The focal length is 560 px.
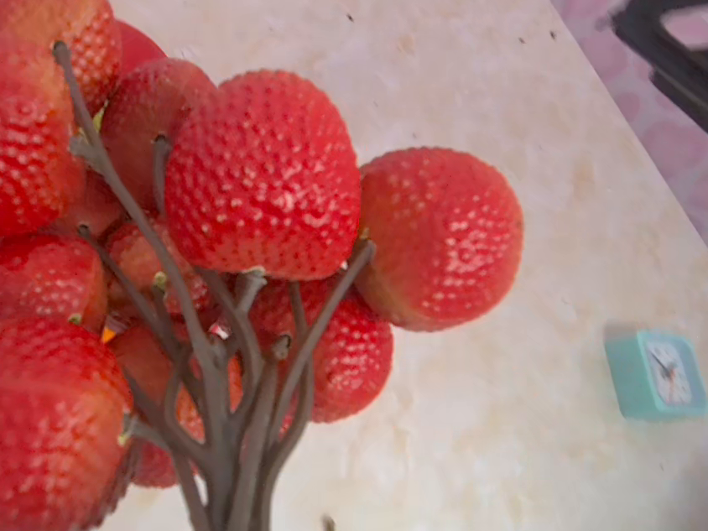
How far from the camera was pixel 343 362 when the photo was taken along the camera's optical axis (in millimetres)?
118

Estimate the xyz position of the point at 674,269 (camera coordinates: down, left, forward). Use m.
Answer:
(0.005, -0.299, 0.617)

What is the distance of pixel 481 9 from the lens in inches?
24.65

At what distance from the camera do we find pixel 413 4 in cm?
57.3

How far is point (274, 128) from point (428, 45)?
507 mm

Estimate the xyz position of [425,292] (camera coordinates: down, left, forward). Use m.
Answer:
(0.005, -0.012, 0.112)

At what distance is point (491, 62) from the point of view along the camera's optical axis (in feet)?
1.970

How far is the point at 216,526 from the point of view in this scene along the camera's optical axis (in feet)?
0.262

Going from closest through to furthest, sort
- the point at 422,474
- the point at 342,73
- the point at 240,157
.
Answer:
the point at 240,157, the point at 422,474, the point at 342,73

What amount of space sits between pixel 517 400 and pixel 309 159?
0.397 m

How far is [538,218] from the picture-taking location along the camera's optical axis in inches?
21.48

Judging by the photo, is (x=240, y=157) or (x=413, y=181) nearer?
(x=240, y=157)

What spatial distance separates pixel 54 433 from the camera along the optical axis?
79 millimetres

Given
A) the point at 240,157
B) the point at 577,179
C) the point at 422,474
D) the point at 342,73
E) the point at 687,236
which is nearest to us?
the point at 240,157

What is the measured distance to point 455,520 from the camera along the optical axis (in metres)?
0.387

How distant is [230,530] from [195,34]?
1.366ft

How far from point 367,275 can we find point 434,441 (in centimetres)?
31.0

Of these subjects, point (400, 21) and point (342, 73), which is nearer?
point (342, 73)

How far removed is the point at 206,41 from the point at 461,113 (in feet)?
0.796

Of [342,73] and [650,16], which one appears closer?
[650,16]

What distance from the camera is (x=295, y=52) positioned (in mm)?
472

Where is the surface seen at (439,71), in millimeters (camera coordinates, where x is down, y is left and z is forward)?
(-168, -72, 555)

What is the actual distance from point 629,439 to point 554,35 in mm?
404
